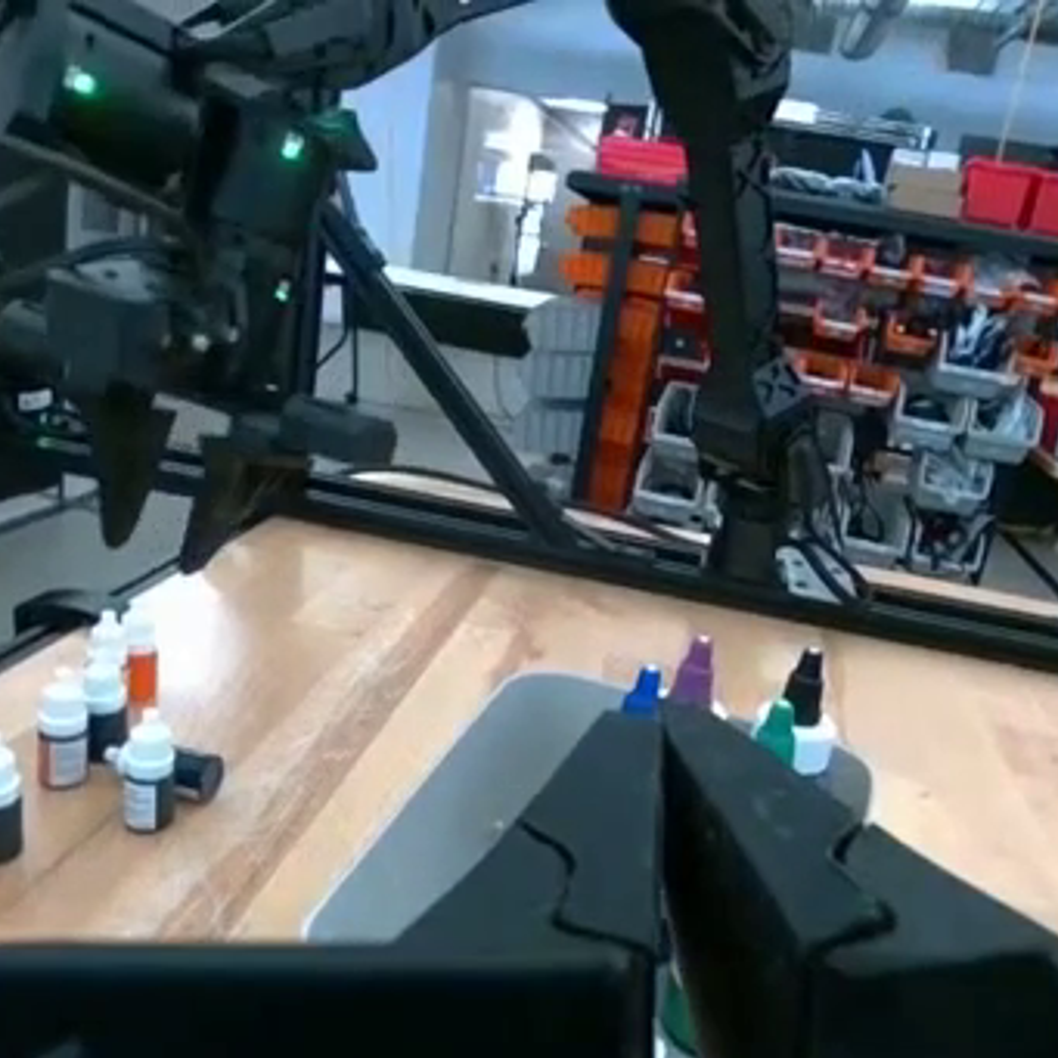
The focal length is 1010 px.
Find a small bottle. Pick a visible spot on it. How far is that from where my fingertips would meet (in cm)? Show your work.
Where the fingertips would meet: at (655, 735), depth ≈ 10.9 cm
Small bottle: at (60, 715), depth ≈ 39.5 cm
Ahead = object depth - fingertip depth = 39.5 - 10.9 = 28.6 cm
Right of the fingertips ≈ -20.7 cm
Down from the fingertips ≈ 4.1 cm
Distance = √(ahead² + right² + down²) = √(28.6² + (-20.7)² + 4.1²) = 35.5 cm
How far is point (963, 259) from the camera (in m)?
2.112
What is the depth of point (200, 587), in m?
0.622
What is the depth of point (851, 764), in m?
0.340
